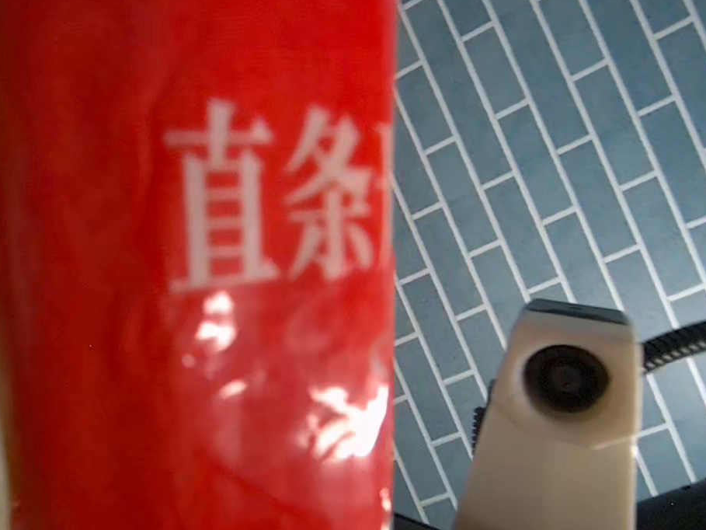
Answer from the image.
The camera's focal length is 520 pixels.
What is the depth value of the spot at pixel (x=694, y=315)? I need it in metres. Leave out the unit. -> 0.701
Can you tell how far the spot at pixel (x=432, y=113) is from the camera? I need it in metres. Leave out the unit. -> 0.673
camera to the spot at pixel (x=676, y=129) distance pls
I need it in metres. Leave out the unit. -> 0.685
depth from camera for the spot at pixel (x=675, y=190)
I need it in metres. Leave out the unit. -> 0.690
